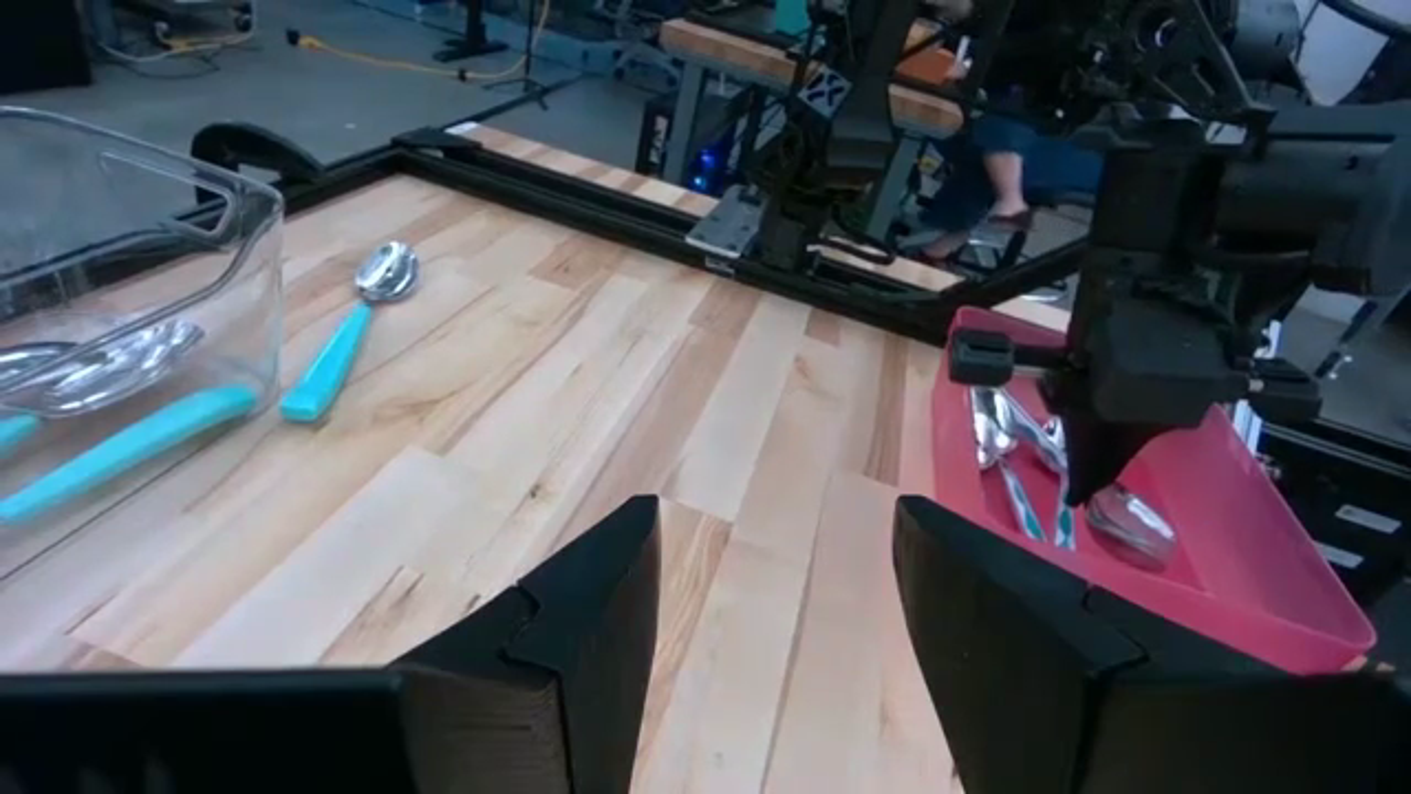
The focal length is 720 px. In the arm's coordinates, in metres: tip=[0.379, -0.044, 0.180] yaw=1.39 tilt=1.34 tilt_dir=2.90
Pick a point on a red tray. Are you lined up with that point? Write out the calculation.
Red tray: pixel (1282, 587)
Spot straight below the gripper: below the image
Error right in the image ≈ 0.350 m
Error up in the image ≈ 0.189 m
Image right, in the arm's axes = (cos(yaw), sin(yaw)) = (cos(1.39), sin(1.39)) = (0.180, 0.984)
Image up, in the arm's axes = (-sin(yaw), cos(yaw)) = (-0.984, 0.180)
Move = error right × image right + error up × image up = 0.350 × (0.180, 0.984) + 0.189 × (-0.984, 0.180) = (-0.123, 0.378) m
Goal = tip + move = (0.379, -0.044) + (-0.123, 0.378) = (0.256, 0.334) m
Length of the move = √((-0.123)² + 0.378²) = 0.398 m
Lined up (within 0.02 m)? 0.398 ≥ 0.02, so no
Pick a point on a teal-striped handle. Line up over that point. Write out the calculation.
Teal-striped handle: pixel (305, 404)
Spot straight below the gripper: below the image
Error right in the image ≈ -0.182 m
Error up in the image ≈ 0.222 m
Image right, in the arm's axes = (cos(yaw), sin(yaw)) = (cos(1.39), sin(1.39)) = (0.180, 0.984)
Image up, in the arm's axes = (-sin(yaw), cos(yaw)) = (-0.984, 0.180)
Move = error right × image right + error up × image up = -0.182 × (0.180, 0.984) + 0.222 × (-0.984, 0.180) = (-0.251, -0.139) m
Goal = tip + move = (0.379, -0.044) + (-0.251, -0.139) = (0.128, -0.183) m
Length of the move = √((-0.251)² + (-0.139)²) = 0.287 m
Lined up before the move (within 0.02 m)? 0.287 ≥ 0.02, so no
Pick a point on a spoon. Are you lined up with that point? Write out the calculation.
Spoon: pixel (384, 279)
Spot straight below the gripper: below the image
Error right in the image ≈ -0.195 m
Error up in the image ≈ 0.365 m
Image right, in the arm's axes = (cos(yaw), sin(yaw)) = (cos(1.39), sin(1.39)) = (0.180, 0.984)
Image up, in the arm's axes = (-sin(yaw), cos(yaw)) = (-0.984, 0.180)
Move = error right × image right + error up × image up = -0.195 × (0.180, 0.984) + 0.365 × (-0.984, 0.180) = (-0.394, -0.126) m
Goal = tip + move = (0.379, -0.044) + (-0.394, -0.126) = (-0.015, -0.170) m
Length of the move = √((-0.394)² + (-0.126)²) = 0.414 m
Lined up (within 0.02 m)? 0.414 ≥ 0.02, so no
